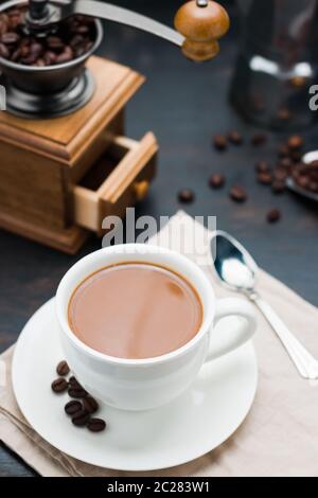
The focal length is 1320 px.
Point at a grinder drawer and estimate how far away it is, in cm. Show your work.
Location: (115, 180)
Opposite edges: (77, 225), (153, 135)
Size in pixels = √((153 − 77)² + (225 − 135)²) = 118 px
Real size ≈ 8.0 cm
Distance from the camera = focal length × real size / size in pixels = 1320 × 8.0 / 118 = 89.5 cm
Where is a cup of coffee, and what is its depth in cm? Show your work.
Location: (143, 324)
Opposite edges: (58, 320), (253, 326)
Size in pixels = √((253 − 58)² + (326 − 320)²) = 195 px
Real size ≈ 11.1 cm
Distance from the camera = focal length × real size / size in pixels = 1320 × 11.1 / 195 = 75.1 cm
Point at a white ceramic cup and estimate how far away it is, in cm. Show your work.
Location: (158, 369)
Opposite edges: (65, 354), (253, 312)
Size in pixels = √((253 − 65)² + (354 − 312)²) = 193 px
Real size ≈ 10.9 cm
Distance from the camera = focal length × real size / size in pixels = 1320 × 10.9 / 193 = 74.5 cm
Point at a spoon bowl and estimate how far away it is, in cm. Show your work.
Location: (233, 263)
Opposite edges: (216, 231), (248, 290)
Size in pixels = √((248 − 216)² + (290 − 231)²) = 67 px
Real size ≈ 4.4 cm
Distance from the camera = focal length × real size / size in pixels = 1320 × 4.4 / 67 = 86.7 cm
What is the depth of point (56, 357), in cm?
79.9
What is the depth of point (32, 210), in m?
0.91
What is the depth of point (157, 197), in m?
0.95
